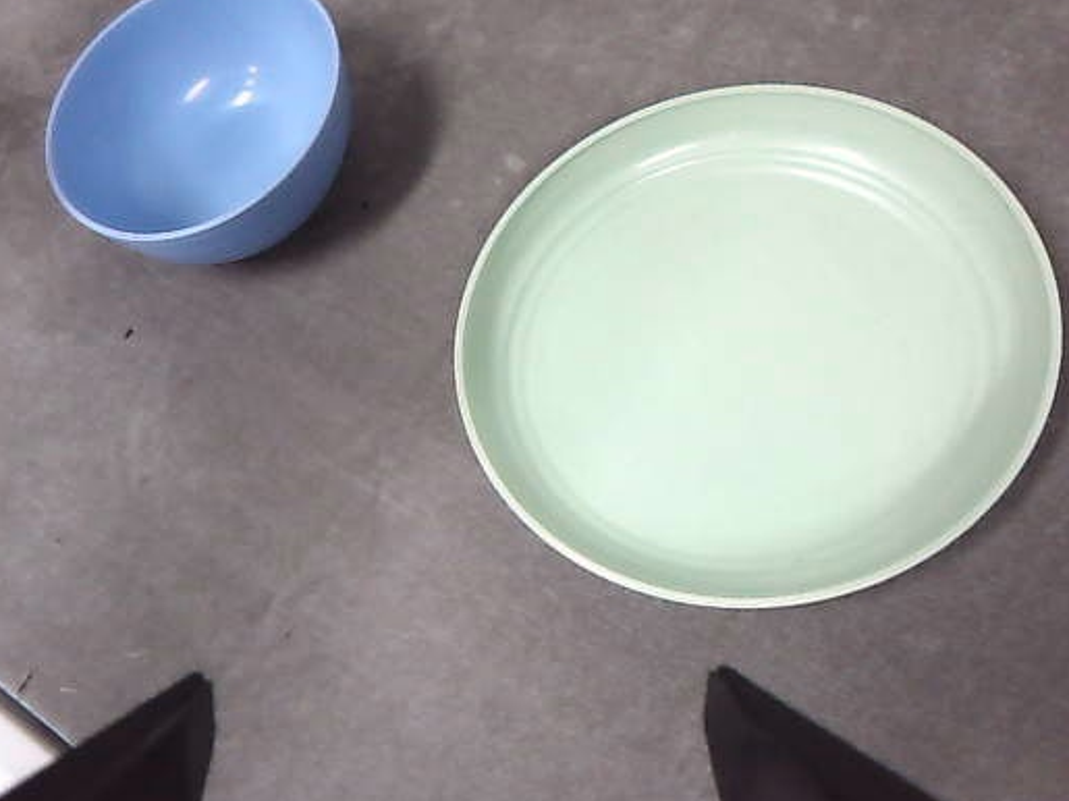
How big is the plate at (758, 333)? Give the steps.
Actual size ≈ 20.0 cm
Edge pixels: (457, 346), (1059, 346)
Size in pixels = 1059 - 457 = 602 px
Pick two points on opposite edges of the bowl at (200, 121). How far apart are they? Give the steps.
Actual size ≈ 13.1 cm
Edge pixels: (48, 122), (349, 122)
Size in pixels = 349 - 48 = 301 px
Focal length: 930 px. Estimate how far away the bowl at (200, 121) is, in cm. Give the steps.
Distance from the camera = focal length × actual size / size in pixels = 930 × 13.1 / 301 = 40.5 cm
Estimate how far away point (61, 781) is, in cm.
9.2
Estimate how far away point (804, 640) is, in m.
0.31
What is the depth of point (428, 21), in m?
0.45
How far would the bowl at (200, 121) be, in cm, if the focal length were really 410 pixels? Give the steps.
Distance from the camera = focal length × actual size / size in pixels = 410 × 13.1 / 301 = 17.8 cm
